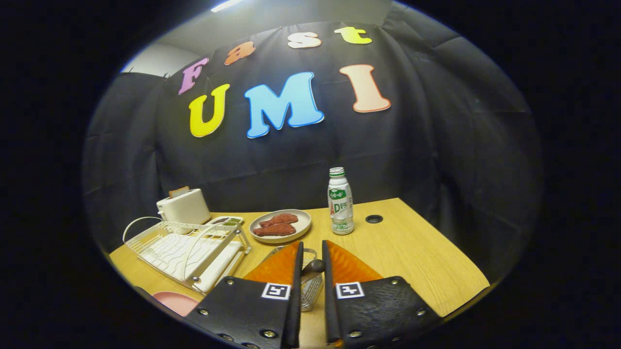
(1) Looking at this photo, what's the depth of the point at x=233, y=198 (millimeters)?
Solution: approx. 691 mm
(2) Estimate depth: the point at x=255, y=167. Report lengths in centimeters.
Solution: approx. 65.7 cm
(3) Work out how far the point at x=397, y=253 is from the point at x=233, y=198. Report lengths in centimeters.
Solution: approx. 71.3 cm
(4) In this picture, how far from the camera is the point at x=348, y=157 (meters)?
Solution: approx. 0.607 m
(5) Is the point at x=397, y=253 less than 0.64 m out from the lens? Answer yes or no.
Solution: yes
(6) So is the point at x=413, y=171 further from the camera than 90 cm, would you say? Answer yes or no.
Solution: no
